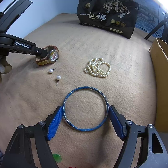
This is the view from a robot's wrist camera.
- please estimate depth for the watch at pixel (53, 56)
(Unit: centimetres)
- That's 16 centimetres.
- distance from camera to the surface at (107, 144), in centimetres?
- 9 centimetres.
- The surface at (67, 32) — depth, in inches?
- It's roughly 9 inches from the lens.
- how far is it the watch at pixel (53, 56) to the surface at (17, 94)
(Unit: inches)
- Looks like 5 inches.
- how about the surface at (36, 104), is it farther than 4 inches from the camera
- yes
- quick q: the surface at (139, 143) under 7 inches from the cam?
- yes
